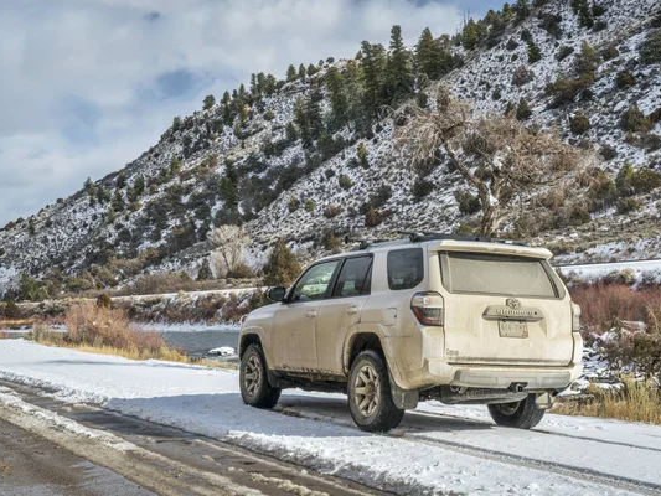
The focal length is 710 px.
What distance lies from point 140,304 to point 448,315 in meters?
46.3

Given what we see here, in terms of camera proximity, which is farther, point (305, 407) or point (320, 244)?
point (320, 244)

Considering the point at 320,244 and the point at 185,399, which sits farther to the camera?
the point at 320,244

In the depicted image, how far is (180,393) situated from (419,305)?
5624 mm

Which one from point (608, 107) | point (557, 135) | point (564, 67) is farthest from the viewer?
point (564, 67)

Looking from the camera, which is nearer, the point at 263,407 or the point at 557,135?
the point at 263,407

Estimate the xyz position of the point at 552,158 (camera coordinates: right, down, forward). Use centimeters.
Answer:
(521, -211, 1662)

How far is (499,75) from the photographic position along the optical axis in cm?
7563

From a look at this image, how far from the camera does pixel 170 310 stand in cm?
4790

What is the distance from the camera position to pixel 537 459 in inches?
229

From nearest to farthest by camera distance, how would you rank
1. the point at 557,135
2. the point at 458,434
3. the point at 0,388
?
the point at 458,434, the point at 0,388, the point at 557,135

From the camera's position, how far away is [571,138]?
53863mm

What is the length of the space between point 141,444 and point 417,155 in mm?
11541

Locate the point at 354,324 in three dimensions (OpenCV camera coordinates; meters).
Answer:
(0.25, 0.80, 7.45)

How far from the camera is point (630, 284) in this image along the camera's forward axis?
23.1m

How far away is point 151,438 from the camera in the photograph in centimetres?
716

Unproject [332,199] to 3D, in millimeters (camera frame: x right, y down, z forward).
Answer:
(267, -5158, 75075)

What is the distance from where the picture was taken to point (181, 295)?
161 ft

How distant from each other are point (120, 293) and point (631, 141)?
45503mm

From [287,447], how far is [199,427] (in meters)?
1.65

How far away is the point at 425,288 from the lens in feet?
21.9

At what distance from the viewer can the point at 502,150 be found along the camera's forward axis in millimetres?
16432

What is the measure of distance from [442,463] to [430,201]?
179 feet
